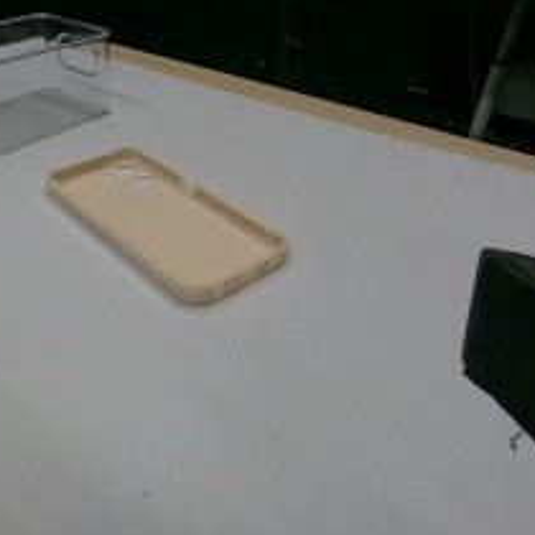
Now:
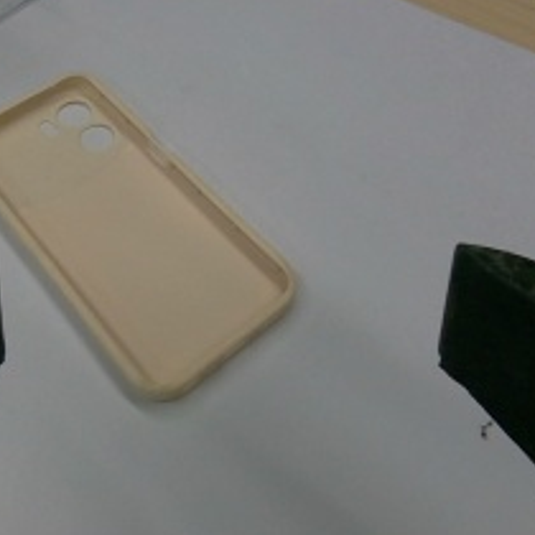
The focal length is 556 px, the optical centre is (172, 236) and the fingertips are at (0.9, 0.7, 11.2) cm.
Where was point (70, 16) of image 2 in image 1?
[120, 129]
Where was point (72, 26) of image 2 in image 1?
[122, 134]
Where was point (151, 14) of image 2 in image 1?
[177, 127]
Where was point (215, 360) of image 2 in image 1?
[233, 278]
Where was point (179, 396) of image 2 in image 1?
[205, 303]
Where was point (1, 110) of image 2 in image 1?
[76, 164]
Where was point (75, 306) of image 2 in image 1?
[129, 258]
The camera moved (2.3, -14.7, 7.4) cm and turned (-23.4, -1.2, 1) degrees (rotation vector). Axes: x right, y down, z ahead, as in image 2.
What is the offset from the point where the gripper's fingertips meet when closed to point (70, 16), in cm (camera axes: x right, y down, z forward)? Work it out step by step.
In image 1: (120, 129)
Lens distortion: small
With the camera's turn undone = (120, 129) rotated by (23.4, 1.2, -1) degrees = (119, -142)
Disparity in y = -142 - 16 = -158 px
Pixels from centre = -142 - 236 = -378 px
Depth = (focal length * move down - pixels from centre * move ahead) / disparity = (556 * (-14.7) - (-378) * 7.4) / (-158) = (-8173.2 - (-2797.2)) / (-158) = -5376 / (-158) = 34.0 cm
Right of the camera = (x - centre x) * depth / focal length = (70 - 172) * 34.0 / 556 = -6.2 cm
Down from the camera = (y - centre y) * depth / focal length = (16 - 236) * 34.0 / 556 = -13.5 cm
Offset = (right, down, depth) - fingertips = (-6.2, -13.5, 34.0) - (0.9, 0.7, 11.2) = (-7.1, -14.2, 22.8) cm
Between the fingers? no
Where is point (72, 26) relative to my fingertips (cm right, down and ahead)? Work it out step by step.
In image 1: (122, 134)
Lens distortion: small
With the camera's turn undone = (122, 134) rotated by (23.4, 1.2, -1) degrees = (121, -135)
Disparity in y = -135 - 26 = -161 px
Pixels from centre = -135 - 236 = -371 px
Depth = (focal length * move down - pixels from centre * move ahead) / disparity = (556 * (-14.7) - (-371) * 7.4) / (-161) = (-8173.2 - (-2745.4)) / (-161) = -5427.8 / (-161) = 33.7 cm
Right of the camera = (x - centre x) * depth / focal length = (72 - 172) * 33.7 / 556 = -6.1 cm
Down from the camera = (y - centre y) * depth / focal length = (26 - 236) * 33.7 / 556 = -12.7 cm
Offset = (right, down, depth) - fingertips = (-6.1, -12.7, 33.7) - (0.9, 0.7, 11.2) = (-7.0, -13.4, 22.5) cm
Between the fingers? no
